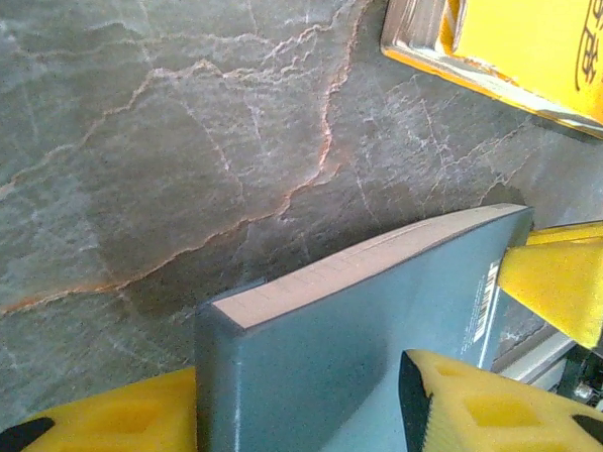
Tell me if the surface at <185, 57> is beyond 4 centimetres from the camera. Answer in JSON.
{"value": true}
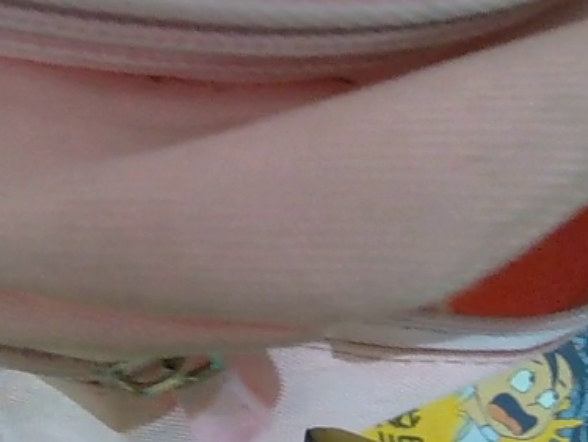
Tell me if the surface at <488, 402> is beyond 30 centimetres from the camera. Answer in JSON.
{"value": false}
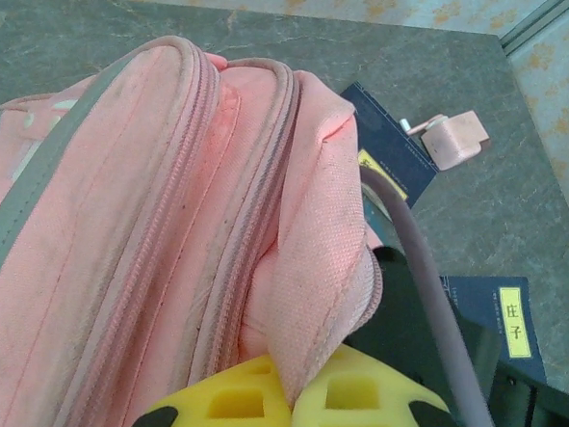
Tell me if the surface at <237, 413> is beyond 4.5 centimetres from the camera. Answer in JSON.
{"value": true}
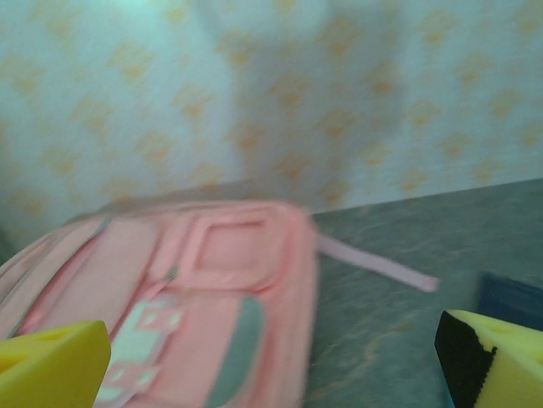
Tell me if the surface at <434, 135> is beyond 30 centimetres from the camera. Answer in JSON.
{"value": true}
